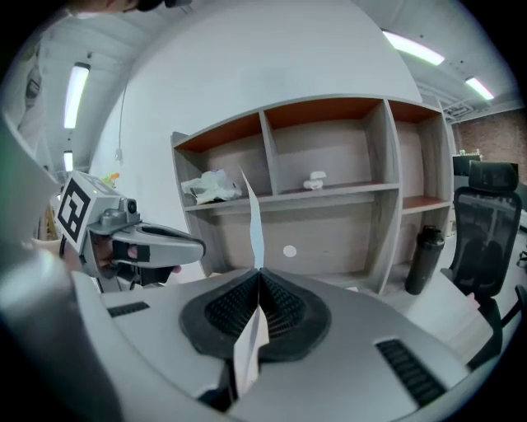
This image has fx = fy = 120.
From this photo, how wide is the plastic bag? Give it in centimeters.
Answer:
~8.7 centimeters
